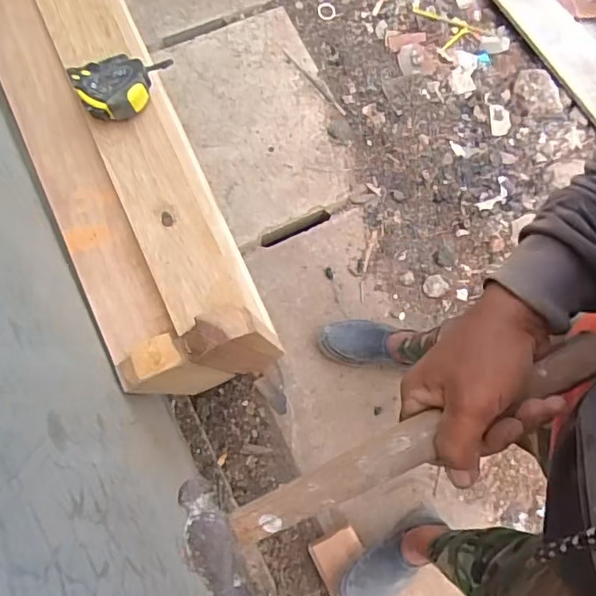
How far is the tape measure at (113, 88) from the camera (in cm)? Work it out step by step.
Endpoints: (73, 88), (173, 61)
True size ≈ 15.6 cm
Apparent size = sqrt((173 - 73)^2 + (88 - 61)^2) = 104 px
Focal length ≈ 550 px
Distance = focal length * true size / apparent size = 550 * 15.6 / 104 = 82.5 cm
